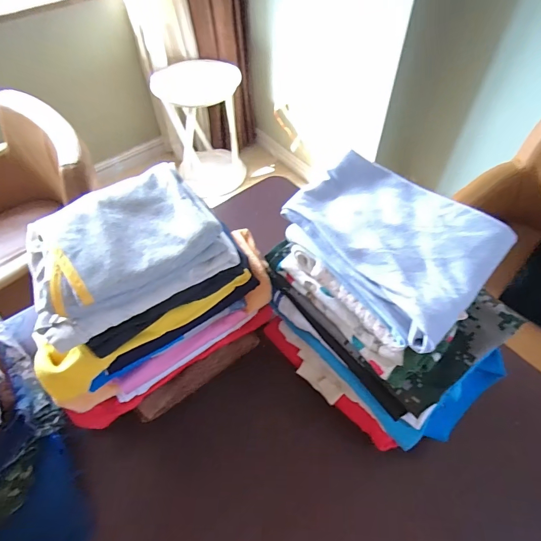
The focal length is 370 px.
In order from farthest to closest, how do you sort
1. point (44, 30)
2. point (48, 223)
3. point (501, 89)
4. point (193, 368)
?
1. point (44, 30)
2. point (501, 89)
3. point (193, 368)
4. point (48, 223)

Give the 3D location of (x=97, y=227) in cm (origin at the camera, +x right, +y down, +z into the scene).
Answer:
(-19.3, -4.8, 40.8)

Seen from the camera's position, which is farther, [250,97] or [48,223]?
[250,97]

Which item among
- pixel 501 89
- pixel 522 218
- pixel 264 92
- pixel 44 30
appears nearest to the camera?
pixel 522 218

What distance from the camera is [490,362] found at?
1.776ft

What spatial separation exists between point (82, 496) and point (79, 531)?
49 millimetres

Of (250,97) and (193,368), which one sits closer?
(193,368)

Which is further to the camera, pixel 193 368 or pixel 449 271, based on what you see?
pixel 193 368

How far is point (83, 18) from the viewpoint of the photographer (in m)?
1.700

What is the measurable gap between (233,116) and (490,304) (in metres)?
1.832

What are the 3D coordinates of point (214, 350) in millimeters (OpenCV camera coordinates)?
(-93, 131, 601)

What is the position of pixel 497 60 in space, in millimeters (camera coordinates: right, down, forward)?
(833, -768, 1344)

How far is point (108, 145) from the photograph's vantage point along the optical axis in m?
2.147

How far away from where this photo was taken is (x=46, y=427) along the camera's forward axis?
1.847 ft

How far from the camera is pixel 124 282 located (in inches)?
15.06

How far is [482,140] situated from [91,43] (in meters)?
1.862

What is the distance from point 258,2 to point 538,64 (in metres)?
1.284

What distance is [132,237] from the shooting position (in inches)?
16.40

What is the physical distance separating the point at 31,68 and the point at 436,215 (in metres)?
2.117

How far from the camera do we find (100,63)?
6.142ft

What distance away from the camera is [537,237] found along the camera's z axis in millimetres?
1228

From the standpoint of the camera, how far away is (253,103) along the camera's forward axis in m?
2.233

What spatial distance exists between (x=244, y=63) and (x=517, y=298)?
1.756 metres
